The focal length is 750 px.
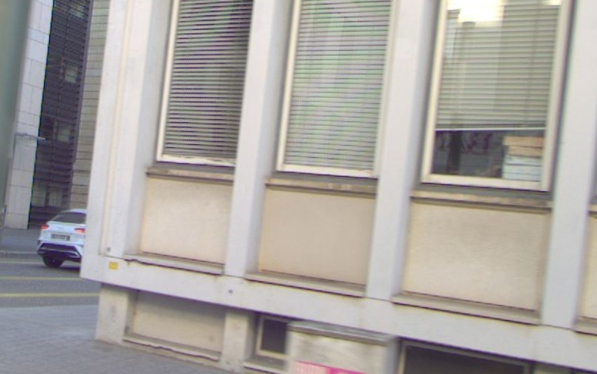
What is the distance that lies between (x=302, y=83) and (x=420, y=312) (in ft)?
7.45

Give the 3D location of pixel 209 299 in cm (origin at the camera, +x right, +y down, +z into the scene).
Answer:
(-82, 99, 678)

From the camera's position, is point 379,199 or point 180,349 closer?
point 379,199

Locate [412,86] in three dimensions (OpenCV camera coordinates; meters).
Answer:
(0.89, -0.77, 6.34)

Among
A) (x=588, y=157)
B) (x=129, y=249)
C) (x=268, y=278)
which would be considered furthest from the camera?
(x=129, y=249)

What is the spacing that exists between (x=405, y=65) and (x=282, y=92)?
119cm

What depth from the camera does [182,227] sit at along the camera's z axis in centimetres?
722

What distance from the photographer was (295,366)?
674 cm

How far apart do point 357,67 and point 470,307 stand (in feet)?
7.27

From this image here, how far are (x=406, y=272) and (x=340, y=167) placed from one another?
42.0 inches

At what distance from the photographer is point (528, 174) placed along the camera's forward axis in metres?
6.42

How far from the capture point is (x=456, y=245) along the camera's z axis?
6.38 m

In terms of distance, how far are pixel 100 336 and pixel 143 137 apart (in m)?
1.98

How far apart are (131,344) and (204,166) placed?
1837 mm

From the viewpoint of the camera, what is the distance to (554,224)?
20.0 feet

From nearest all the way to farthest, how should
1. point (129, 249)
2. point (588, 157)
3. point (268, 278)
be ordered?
point (588, 157), point (268, 278), point (129, 249)

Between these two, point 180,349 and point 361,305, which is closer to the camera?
point 361,305

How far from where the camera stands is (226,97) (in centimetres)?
725

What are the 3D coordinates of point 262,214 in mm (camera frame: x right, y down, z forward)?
(-343, 239, 6857)

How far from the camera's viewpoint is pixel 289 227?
685 cm

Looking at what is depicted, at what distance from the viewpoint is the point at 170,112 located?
7459 millimetres

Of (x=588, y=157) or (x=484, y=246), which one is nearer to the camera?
(x=588, y=157)

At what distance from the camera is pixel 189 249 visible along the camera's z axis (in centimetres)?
719
